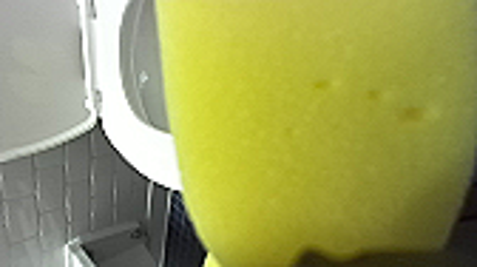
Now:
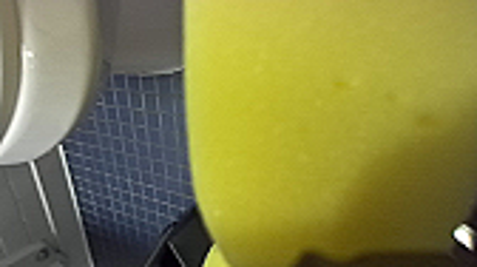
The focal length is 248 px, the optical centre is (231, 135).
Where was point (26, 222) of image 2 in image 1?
[134, 203]
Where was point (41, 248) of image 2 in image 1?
[136, 228]
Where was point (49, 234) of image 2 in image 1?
[145, 218]
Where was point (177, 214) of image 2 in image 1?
hidden
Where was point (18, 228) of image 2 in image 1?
[128, 205]
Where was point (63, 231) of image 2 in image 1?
[154, 218]
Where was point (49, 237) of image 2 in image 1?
[144, 220]
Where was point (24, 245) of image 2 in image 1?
[126, 220]
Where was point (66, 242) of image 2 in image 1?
[153, 228]
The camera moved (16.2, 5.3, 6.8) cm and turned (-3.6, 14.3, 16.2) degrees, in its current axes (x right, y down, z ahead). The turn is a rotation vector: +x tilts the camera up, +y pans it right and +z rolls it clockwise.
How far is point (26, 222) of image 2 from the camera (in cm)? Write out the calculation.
Match in image 1: (134, 203)
Lens distortion: small
Without the rotation = (134, 203) rotated by (3.6, -14.3, -16.2) degrees = (82, 231)
Parallax in x = 82 - 26 = 56 px
Pixels from centre = 82 - 231 = -149 px
Depth = (focal length × move right - pixels from centre × move ahead) / parallax = (248 × 16.2 - (-149) × 6.8) / 56 = (4017.6 - (-1013.2)) / 56 = 5030.8 / 56 = 89.8 cm
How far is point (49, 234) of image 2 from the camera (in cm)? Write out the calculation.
Match in image 1: (145, 218)
Lens distortion: small
Without the rotation = (145, 218) rotated by (3.6, -14.3, -16.2) degrees = (100, 241)
Parallax in x = 100 - 49 = 51 px
Pixels from centre = 100 - 231 = -131 px
Depth = (focal length × move right - pixels from centre × move ahead) / parallax = (248 × 16.2 - (-131) × 6.8) / 51 = (4017.6 - (-890.8)) / 51 = 4908.4 / 51 = 96.2 cm
